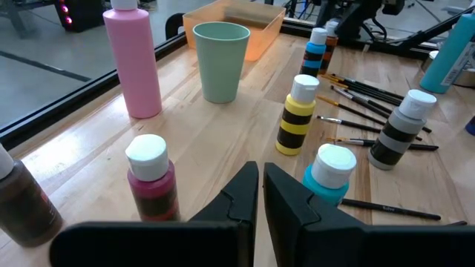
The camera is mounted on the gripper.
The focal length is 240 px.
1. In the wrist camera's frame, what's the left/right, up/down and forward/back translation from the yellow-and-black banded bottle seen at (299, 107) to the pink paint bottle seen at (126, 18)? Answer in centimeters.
Left: 19.2 centimeters, then up: 9.8 centimeters, then back: 0.6 centimeters.
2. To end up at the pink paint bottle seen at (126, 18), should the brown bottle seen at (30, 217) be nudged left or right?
Right.
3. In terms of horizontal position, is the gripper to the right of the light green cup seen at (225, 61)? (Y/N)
Y.
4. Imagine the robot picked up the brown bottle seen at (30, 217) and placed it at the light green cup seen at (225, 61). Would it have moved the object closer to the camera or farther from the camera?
Farther.
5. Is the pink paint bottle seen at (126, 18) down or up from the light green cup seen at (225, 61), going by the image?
Up.
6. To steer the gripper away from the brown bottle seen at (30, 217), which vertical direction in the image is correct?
Up.
